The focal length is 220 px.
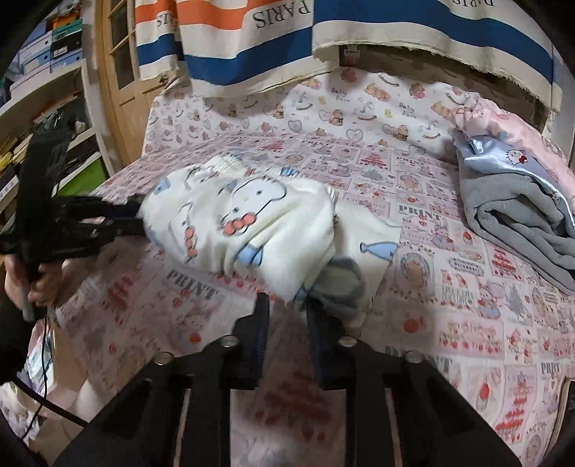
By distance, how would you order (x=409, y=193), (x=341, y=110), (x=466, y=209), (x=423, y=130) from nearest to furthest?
1. (x=466, y=209)
2. (x=409, y=193)
3. (x=423, y=130)
4. (x=341, y=110)

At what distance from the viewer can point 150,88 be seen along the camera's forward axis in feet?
2.168

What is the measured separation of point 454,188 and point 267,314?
12.69 inches

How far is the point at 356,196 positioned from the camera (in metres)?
0.237

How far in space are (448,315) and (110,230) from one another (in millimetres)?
286

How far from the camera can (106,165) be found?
0.905 m

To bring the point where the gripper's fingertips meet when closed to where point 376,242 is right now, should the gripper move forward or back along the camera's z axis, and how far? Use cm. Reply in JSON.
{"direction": "forward", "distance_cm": 2.5}

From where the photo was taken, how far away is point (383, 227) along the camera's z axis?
0.163 m

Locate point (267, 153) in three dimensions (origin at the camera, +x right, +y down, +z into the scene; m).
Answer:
(-0.032, -0.144, 0.339)

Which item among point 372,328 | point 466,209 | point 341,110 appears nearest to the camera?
point 372,328

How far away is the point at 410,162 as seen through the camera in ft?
1.029

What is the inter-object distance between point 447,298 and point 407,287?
37 millimetres

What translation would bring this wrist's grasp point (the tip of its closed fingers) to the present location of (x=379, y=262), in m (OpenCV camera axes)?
(0.063, -0.022, 0.016)

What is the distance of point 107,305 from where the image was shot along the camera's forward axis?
0.147 m

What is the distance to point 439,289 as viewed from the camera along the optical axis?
14.2 centimetres

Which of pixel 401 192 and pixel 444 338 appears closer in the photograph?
pixel 444 338

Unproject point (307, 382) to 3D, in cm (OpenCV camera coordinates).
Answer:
(1.1, 8.0, 10.8)

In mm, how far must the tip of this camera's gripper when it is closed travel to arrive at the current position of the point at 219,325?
50

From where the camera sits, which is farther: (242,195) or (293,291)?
(242,195)

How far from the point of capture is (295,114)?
414 mm

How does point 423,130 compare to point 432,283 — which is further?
point 423,130

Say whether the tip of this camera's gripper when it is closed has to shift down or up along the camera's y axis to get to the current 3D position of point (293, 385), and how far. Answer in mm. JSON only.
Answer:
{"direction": "down", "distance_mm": 45}

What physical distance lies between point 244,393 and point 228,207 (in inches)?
4.45

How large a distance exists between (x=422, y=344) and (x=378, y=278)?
0.056 meters

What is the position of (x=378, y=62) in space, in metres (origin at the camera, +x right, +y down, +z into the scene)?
(0.195, -0.387, 0.327)

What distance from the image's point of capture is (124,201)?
0.946 feet

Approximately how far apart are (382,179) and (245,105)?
0.363m
